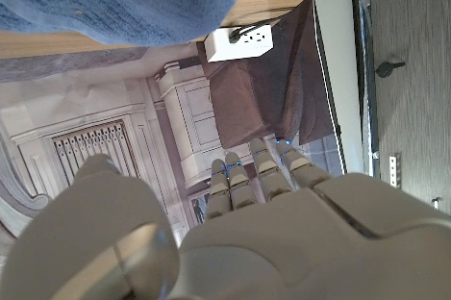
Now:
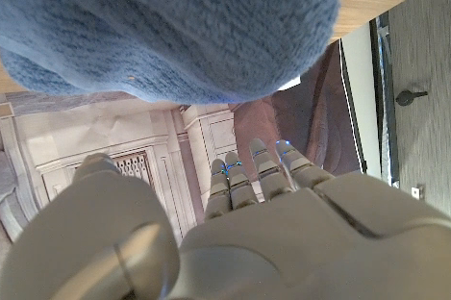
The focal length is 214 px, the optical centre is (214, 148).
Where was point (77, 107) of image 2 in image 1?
[48, 76]
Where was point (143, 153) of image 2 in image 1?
[121, 121]
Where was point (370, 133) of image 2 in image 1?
[352, 106]
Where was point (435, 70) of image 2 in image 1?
[412, 40]
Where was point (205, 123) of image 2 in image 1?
[181, 91]
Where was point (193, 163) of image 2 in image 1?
[171, 131]
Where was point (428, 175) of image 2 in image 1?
[404, 144]
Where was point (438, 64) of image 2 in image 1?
[416, 34]
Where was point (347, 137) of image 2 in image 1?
[321, 103]
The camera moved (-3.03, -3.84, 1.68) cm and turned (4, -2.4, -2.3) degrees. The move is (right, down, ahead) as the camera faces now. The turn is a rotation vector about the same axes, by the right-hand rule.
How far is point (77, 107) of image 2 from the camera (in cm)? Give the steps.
Same point in image 1: (48, 76)
Lens distortion: small, but non-square pixels can throw off triangulation
Estimated depth ≈ 42.8 cm
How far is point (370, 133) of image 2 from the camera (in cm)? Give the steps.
Same point in image 1: (352, 106)
Lens distortion: small
With the camera's turn undone = (352, 106) rotated by (-4, 2.4, 2.3) degrees = (365, 126)
Disparity in y = 126 − 133 = -7 px, too small to triangulate
Estimated depth ≈ 163.0 cm
